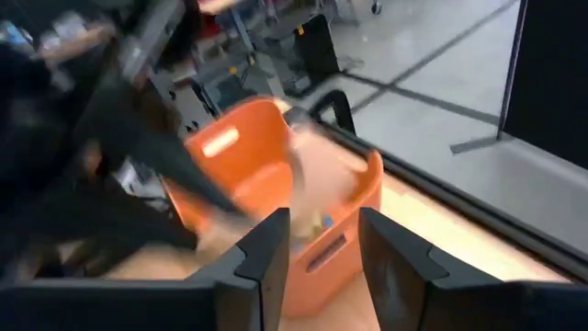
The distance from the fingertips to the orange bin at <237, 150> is 0.383 m.
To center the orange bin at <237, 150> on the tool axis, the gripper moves 0.105 m to the left and 0.087 m down.
